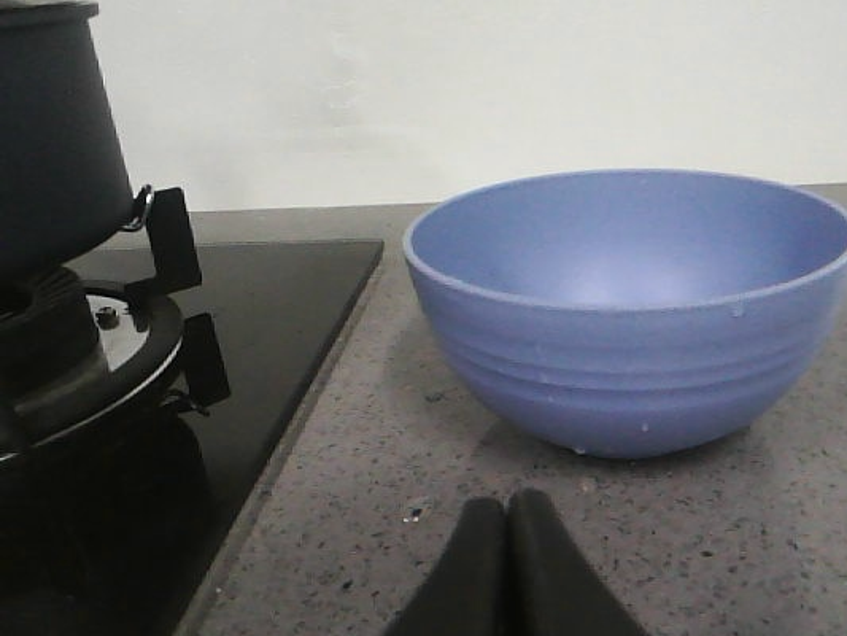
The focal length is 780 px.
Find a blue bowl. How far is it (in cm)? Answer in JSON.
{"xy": [630, 315], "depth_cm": 19.0}
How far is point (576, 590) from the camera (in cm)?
8.5
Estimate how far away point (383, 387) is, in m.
0.33
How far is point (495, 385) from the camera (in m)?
0.23
